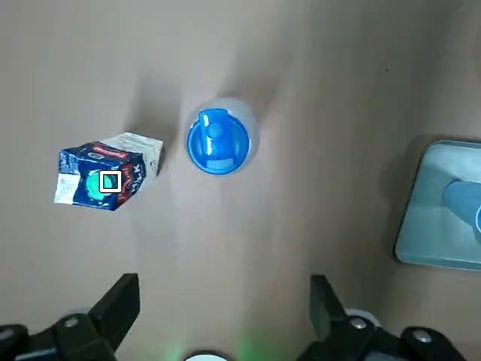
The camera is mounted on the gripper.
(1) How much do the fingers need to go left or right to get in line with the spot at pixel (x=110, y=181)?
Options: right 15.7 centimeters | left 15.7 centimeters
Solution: left 15.7 centimeters
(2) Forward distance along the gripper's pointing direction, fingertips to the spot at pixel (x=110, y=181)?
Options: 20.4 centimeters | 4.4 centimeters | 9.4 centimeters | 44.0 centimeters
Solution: 20.4 centimeters
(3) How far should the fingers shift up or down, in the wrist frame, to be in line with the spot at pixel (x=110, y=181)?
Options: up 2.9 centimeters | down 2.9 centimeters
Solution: up 2.9 centimeters
